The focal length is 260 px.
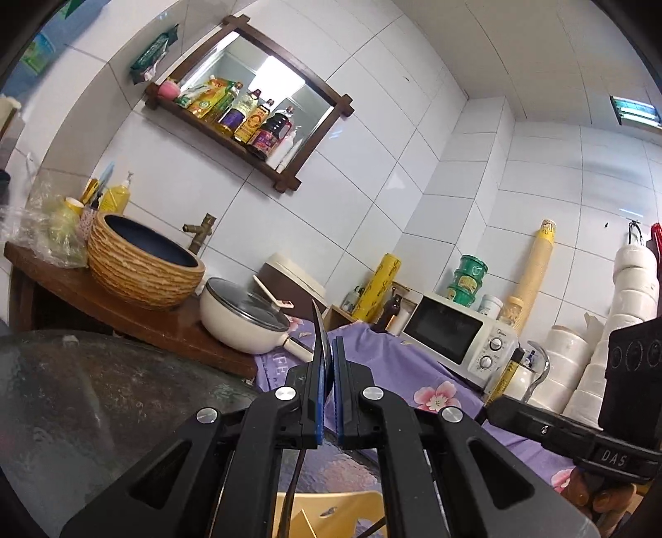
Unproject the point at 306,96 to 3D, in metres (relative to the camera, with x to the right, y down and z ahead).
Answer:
(-0.109, -0.821, 0.929)

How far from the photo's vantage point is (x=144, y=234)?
0.690 m

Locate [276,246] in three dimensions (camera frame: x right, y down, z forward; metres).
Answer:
(-0.234, -0.141, 1.080)

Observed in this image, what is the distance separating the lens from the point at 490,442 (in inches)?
1.97

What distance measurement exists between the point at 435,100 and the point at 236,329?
1.808 metres

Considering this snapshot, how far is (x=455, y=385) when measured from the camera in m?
0.721

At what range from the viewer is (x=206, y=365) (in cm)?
50.4

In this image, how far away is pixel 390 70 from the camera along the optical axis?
108.5 cm

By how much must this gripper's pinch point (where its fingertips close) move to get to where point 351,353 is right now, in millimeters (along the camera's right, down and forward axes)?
(84, 273, 879)

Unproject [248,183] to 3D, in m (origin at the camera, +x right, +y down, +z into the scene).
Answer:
(-0.331, -0.380, 0.936)

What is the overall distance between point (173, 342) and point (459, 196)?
1460mm

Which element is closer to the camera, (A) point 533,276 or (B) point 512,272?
(A) point 533,276

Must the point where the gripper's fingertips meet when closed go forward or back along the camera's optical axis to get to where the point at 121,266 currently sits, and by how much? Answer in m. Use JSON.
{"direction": "forward", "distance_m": 0.296}

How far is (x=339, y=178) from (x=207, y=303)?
2.746 ft

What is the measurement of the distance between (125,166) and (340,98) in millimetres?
967

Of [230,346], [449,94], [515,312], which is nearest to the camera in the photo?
[230,346]

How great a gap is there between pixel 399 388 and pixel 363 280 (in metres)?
0.692

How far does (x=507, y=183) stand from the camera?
4.186ft

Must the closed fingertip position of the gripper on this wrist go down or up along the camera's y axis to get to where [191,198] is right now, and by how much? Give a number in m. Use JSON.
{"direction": "up", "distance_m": 0.338}

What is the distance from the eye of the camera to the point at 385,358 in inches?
36.97

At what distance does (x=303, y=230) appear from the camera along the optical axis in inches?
44.29

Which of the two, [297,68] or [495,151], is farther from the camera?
[495,151]

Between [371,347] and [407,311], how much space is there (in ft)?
0.812

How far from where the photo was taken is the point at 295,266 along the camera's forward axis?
0.938 m

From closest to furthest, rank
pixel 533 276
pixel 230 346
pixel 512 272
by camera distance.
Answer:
pixel 230 346 → pixel 533 276 → pixel 512 272

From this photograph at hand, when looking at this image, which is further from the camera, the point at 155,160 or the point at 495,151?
the point at 495,151

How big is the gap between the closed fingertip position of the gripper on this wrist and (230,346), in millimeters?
588
